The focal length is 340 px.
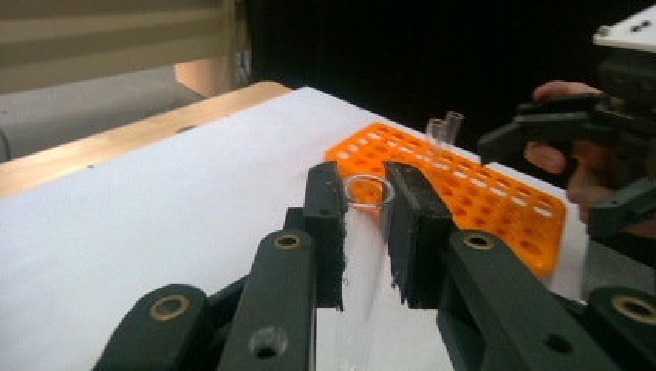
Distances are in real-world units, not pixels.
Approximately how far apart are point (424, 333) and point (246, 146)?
1.045 ft

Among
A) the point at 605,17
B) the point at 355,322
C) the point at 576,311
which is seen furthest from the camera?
the point at 605,17

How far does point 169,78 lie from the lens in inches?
89.20

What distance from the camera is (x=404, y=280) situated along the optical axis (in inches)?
3.34

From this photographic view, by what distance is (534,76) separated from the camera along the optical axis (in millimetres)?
923

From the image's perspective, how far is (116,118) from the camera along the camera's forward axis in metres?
1.763

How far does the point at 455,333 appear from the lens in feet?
0.241

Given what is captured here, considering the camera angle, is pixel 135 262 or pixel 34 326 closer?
pixel 34 326

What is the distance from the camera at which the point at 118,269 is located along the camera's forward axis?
280 mm

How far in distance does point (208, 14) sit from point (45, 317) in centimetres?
173.0

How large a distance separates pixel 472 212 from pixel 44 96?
7.786 feet

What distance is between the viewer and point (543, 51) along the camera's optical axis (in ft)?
2.906

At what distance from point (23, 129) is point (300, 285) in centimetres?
211.5

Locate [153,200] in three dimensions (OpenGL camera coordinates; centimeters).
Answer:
(-18.2, -1.7, -35.3)

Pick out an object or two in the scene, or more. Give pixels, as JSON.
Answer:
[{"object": "clear tube", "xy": [364, 255]}]

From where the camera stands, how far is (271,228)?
34.2cm

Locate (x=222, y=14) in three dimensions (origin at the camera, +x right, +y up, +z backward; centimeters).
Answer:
(-53.2, 86.8, -170.0)

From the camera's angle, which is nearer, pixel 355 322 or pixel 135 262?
pixel 355 322
